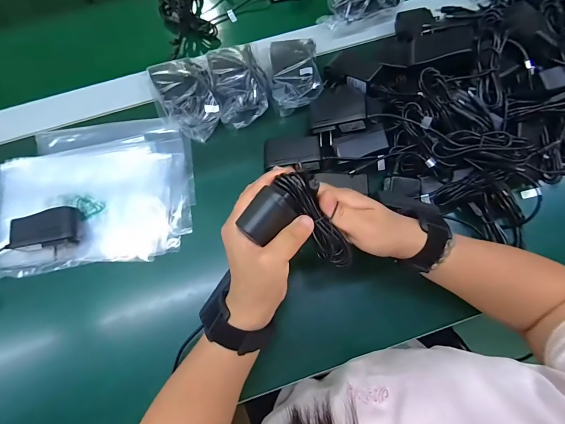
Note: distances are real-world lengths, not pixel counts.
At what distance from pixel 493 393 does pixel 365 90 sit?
1.147ft

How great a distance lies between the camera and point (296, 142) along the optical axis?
41.0cm

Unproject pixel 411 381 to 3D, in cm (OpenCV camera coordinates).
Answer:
(10.6, 14.0, 26.6)

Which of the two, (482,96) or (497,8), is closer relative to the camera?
(482,96)

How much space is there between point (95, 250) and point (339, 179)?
0.309 meters

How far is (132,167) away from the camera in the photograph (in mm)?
424

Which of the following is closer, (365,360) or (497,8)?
(365,360)

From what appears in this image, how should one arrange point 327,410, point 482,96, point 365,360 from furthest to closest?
point 482,96, point 365,360, point 327,410

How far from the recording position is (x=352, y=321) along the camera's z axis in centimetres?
40.2

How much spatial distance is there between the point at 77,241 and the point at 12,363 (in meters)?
0.158

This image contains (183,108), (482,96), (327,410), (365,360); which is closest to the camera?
(327,410)

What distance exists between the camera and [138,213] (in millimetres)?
407

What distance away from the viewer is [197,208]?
0.417 m

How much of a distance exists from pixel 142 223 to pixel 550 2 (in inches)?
23.46

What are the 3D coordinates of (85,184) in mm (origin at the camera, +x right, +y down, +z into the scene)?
(-256, -36, 418)

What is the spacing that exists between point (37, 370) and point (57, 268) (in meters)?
0.123

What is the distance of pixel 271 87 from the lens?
431mm

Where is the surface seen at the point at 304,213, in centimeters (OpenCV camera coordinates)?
(1.9, 0.1, 27.1)

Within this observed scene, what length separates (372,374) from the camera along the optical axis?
0.298 m

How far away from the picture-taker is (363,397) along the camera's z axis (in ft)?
0.896

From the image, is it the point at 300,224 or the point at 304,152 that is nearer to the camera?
the point at 300,224

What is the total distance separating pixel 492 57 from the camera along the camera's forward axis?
14.14 inches

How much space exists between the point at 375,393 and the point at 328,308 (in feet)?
0.452
